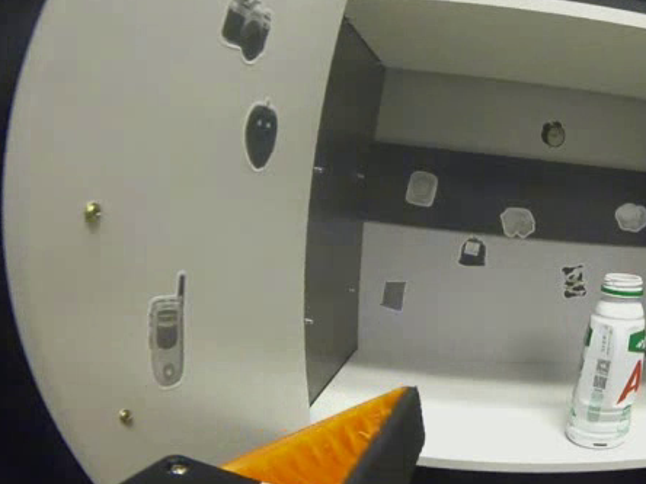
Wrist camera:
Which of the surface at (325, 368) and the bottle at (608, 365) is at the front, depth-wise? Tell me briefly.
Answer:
The bottle at (608, 365) is nearer the lens.
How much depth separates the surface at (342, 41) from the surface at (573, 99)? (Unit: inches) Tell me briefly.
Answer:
By about 4.3 inches.
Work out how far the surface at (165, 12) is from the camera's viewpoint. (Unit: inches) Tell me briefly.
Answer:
I'd estimate 6.6 inches.
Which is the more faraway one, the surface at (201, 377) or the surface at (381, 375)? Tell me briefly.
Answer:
The surface at (381, 375).
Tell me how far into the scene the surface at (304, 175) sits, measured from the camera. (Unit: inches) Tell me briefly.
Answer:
Maybe 13.7 inches.
